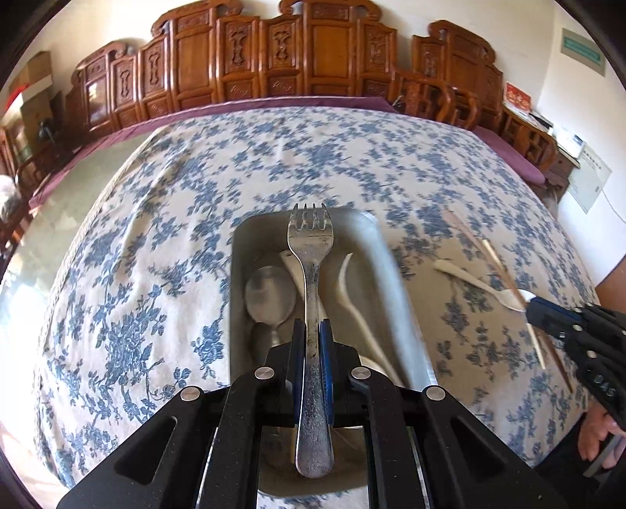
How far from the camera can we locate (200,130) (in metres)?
0.450

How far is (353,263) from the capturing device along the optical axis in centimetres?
23.4

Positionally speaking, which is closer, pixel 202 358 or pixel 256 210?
pixel 202 358

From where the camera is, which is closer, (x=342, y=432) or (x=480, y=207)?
(x=342, y=432)

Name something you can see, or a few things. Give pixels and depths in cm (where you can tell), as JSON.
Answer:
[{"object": "metal fork", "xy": [310, 274], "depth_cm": 14.5}, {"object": "grey utensil box", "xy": [395, 289], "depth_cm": 17.4}, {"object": "glass tabletop strip", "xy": [42, 243]}, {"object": "metal spoon", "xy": [270, 294], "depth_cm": 20.3}]

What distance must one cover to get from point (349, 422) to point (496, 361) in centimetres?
21.3

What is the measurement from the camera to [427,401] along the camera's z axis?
0.063 metres

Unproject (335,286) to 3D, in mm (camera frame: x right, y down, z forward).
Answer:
(21, 18, 220)

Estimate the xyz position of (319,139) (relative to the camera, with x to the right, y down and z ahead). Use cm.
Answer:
(1.2, -24.2, 41.4)

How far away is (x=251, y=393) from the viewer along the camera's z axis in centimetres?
7.0

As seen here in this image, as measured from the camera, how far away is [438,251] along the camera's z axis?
0.259m

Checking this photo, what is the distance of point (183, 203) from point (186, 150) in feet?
0.595

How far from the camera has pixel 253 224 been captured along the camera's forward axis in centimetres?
20.1

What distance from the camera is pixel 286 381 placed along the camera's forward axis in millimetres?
79

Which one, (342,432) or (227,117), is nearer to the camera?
(342,432)

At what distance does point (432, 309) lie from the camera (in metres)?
0.213

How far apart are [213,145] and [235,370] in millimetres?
426

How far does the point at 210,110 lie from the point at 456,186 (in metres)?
1.091
